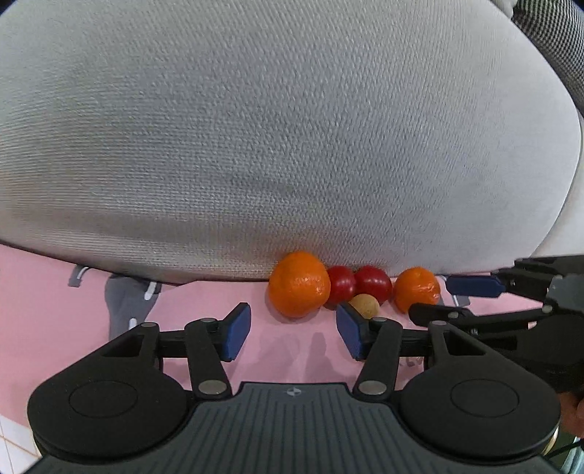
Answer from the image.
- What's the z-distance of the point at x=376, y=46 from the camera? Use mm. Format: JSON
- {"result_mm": 126}
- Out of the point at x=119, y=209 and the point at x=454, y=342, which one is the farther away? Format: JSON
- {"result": "point at x=119, y=209"}
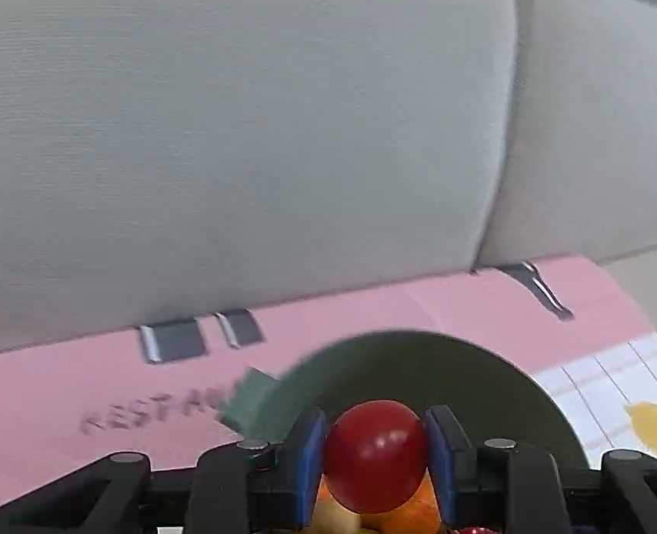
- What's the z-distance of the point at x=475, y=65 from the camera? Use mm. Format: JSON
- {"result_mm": 402}
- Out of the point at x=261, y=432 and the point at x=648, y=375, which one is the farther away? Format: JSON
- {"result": "point at x=648, y=375"}
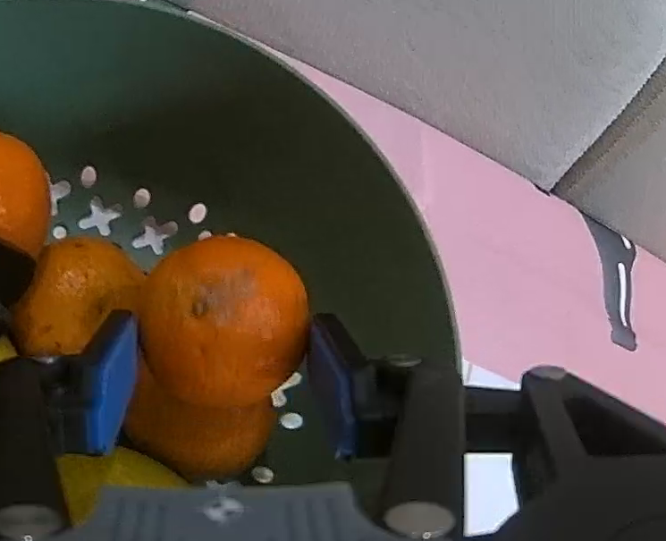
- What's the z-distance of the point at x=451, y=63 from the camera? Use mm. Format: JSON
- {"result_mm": 299}
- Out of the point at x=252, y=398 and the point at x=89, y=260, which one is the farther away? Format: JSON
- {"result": "point at x=89, y=260"}
